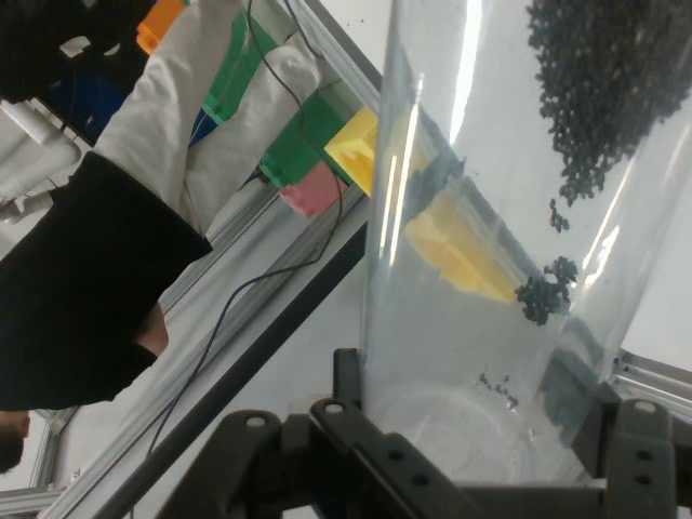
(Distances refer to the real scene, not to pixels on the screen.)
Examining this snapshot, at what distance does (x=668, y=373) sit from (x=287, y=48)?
60.90 inches

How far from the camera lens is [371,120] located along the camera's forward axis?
2.606 ft

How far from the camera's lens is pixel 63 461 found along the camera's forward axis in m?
2.659

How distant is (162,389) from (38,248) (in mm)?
853

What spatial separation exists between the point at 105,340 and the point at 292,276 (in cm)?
69.4

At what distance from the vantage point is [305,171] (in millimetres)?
2286

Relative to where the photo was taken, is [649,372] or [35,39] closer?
[649,372]

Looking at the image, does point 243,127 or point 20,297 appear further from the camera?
point 243,127

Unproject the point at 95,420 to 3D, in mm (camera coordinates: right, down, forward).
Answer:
(-1020, 656, 2690)

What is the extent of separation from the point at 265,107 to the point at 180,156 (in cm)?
28.3

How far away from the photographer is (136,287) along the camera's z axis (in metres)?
1.749

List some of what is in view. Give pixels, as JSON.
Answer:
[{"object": "clear jar", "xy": [509, 270]}]

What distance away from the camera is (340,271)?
2.043ft

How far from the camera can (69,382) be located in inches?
64.89

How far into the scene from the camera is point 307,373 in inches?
62.40

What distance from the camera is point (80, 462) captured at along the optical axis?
7.986ft

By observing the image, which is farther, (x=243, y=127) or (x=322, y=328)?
(x=243, y=127)

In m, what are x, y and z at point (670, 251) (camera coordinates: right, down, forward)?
(0.221, -0.006, 0.449)
